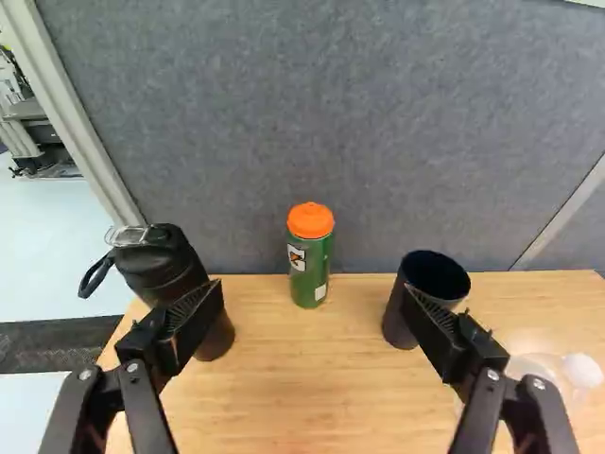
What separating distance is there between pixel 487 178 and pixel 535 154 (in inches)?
3.06

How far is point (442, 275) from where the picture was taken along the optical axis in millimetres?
344

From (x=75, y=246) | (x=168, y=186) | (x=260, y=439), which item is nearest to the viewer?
(x=260, y=439)

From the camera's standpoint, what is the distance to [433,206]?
43.5 centimetres

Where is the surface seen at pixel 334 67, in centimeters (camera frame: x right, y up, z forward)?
(3.0, 21.7, 28.8)

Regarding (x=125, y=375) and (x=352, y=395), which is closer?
(x=125, y=375)

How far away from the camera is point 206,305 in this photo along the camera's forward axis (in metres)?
0.15

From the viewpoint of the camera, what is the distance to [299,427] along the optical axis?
313 mm

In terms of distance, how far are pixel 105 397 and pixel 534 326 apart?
631 mm

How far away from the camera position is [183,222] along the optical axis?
17.20 inches

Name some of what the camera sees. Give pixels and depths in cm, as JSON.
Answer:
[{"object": "desk", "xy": [312, 378], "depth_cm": 35.8}]

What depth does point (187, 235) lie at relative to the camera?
45.8cm

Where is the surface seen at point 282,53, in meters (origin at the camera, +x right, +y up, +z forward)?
(-0.036, 0.225, 0.276)

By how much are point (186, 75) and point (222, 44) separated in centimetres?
6.1

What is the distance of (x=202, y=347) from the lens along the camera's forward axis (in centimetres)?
34.2

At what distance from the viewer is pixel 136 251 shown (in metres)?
0.22

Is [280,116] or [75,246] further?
[75,246]

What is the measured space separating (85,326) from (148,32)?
1.46 meters
